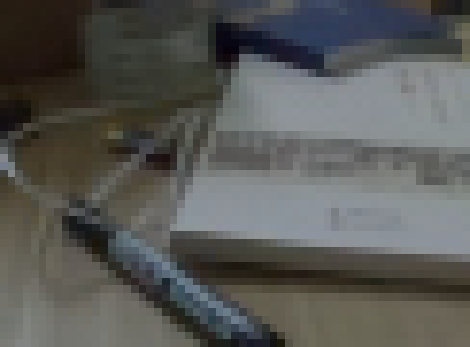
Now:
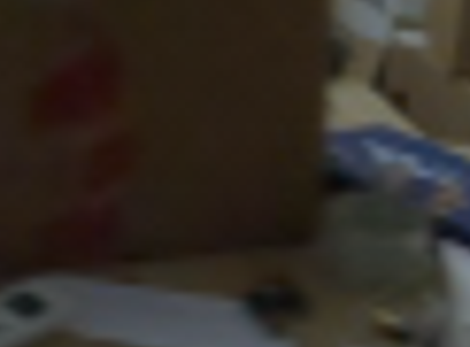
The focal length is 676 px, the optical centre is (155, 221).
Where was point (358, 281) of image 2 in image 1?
[111, 100]
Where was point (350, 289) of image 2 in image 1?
[104, 111]
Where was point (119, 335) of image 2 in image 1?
out of view
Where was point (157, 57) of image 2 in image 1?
out of view
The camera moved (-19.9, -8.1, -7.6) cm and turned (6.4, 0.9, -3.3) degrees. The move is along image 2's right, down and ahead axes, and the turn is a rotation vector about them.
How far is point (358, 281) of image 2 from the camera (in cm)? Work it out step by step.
Match in image 1: (111, 100)
Lens distortion: too large to triangulate
Depth ≈ 53.2 cm
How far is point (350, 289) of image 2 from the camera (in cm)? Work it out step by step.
Match in image 1: (104, 111)
Lens distortion: too large to triangulate
Depth ≈ 53.7 cm
